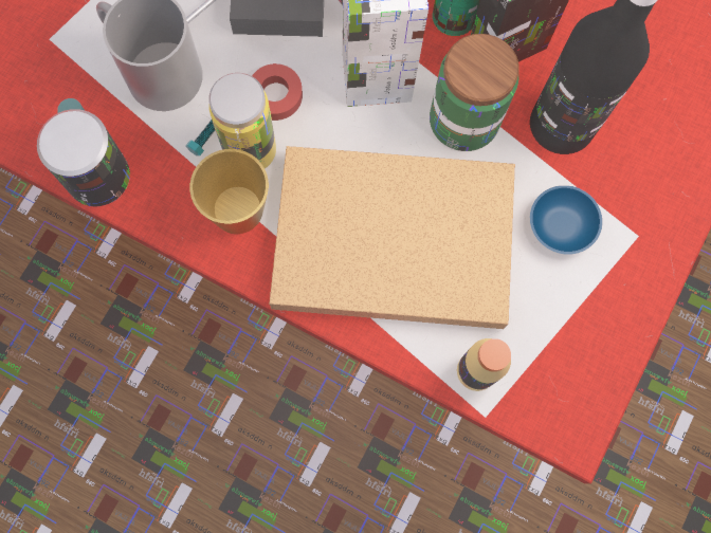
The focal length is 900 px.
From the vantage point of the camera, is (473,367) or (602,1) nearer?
(473,367)

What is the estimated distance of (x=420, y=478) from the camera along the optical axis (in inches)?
62.22

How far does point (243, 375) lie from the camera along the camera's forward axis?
161.9cm

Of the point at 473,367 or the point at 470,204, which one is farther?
the point at 470,204

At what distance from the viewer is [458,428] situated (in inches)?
63.10

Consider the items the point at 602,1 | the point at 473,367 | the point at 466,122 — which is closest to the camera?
the point at 473,367

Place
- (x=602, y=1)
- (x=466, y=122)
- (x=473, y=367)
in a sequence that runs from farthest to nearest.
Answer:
1. (x=602, y=1)
2. (x=466, y=122)
3. (x=473, y=367)

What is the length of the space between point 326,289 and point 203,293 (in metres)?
0.730

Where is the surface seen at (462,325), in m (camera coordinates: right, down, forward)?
(0.117, 0.064, 0.988)

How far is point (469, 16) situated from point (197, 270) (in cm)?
42.1

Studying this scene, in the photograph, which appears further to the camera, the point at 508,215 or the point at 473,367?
the point at 508,215

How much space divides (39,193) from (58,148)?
0.832 meters

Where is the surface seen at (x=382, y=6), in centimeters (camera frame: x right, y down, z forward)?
(2.5, -24.5, 85.3)

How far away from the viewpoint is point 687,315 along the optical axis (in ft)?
5.446

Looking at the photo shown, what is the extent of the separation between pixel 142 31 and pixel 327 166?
26.7 centimetres

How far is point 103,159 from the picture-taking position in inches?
36.37

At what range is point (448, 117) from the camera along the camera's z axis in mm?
971

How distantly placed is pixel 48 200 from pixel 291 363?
1.835ft

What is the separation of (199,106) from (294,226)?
197mm

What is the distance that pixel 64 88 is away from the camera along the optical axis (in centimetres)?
105.4

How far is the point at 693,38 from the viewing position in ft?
3.549

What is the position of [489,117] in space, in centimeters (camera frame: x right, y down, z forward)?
(13.9, -15.5, 94.9)

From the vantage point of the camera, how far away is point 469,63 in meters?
0.920
